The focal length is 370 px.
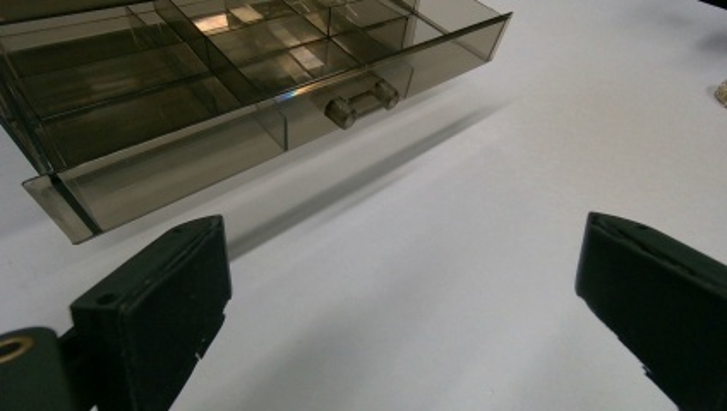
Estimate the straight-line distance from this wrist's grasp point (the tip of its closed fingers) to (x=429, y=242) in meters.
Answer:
0.067

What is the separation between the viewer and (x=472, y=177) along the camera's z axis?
20.9 cm

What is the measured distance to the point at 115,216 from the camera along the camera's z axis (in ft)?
0.404

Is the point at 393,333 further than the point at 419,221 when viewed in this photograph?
No

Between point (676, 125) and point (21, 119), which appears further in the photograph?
point (676, 125)

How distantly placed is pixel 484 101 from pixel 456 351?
182 mm

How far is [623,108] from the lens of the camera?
275 millimetres

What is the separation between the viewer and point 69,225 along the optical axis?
4.49 inches

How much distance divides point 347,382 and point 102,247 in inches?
4.62

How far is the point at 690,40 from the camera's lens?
0.374 metres

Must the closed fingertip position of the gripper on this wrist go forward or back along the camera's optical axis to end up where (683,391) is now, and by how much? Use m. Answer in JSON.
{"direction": "back", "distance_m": 0.048}

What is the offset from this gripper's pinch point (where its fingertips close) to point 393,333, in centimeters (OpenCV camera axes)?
(0.2, 4.3, 3.2)

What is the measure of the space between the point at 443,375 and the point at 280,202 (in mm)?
106

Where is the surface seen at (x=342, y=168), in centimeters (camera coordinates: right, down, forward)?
(-1.2, -2.0, 20.2)

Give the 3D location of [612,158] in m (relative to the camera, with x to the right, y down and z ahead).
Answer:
(0.158, -0.030, 0.234)

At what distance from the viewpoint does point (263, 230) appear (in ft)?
0.561

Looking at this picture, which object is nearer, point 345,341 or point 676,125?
point 345,341

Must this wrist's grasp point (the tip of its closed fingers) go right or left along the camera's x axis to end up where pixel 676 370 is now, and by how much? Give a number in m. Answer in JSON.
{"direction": "right", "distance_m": 0.047}

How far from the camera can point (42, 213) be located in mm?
163

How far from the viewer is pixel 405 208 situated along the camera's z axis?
0.189 m

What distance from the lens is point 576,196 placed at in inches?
8.18

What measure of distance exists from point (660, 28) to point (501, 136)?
0.308m

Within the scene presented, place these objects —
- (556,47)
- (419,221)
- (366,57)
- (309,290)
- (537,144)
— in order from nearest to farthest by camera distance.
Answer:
(309,290) < (419,221) < (537,144) < (366,57) < (556,47)

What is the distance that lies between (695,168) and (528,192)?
0.125 meters

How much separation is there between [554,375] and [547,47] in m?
0.295

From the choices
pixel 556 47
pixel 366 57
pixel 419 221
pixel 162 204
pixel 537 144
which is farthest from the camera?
pixel 556 47

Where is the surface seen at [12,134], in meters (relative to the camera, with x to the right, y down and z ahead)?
(-0.137, -0.028, 0.144)
